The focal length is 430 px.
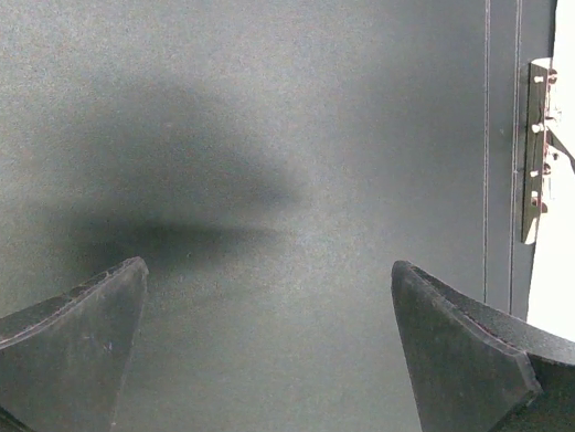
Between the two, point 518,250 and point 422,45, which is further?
point 518,250

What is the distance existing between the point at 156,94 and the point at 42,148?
0.043 metres

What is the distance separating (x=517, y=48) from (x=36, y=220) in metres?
0.225

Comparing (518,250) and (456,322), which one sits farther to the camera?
(518,250)

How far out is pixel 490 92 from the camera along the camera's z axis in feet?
0.686

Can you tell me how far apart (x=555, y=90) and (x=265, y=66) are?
6.17 inches

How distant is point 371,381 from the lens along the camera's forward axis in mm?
229

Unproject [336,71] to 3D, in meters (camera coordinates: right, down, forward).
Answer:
(0.020, -0.060, 0.179)

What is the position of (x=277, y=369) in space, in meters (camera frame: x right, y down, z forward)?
(-0.005, 0.073, 0.206)

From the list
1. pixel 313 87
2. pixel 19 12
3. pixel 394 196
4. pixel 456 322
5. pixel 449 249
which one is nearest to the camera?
pixel 456 322

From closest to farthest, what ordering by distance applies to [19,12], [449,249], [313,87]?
[19,12]
[313,87]
[449,249]

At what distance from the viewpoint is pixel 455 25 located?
0.194 metres

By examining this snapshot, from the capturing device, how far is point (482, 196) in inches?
8.82

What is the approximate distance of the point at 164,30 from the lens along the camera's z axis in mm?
153

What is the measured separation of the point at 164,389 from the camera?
187 mm

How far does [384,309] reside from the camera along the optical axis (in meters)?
0.220

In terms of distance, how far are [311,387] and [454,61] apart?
0.558 feet

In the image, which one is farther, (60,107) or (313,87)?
(313,87)

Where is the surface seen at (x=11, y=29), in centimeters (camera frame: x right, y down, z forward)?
(-8.8, -6.0, 13.7)

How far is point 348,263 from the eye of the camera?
20.5cm

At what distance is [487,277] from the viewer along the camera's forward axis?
240 millimetres

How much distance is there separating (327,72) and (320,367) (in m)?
0.139

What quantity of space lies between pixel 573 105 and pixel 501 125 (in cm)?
4.9
